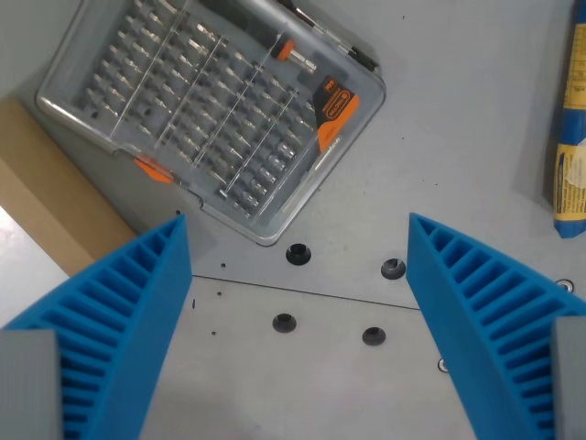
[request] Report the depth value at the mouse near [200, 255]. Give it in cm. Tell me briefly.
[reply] There isn't a mouse in this view.
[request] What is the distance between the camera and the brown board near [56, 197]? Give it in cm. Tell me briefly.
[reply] 33 cm, roughly.
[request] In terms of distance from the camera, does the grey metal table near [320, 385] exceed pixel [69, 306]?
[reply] Yes
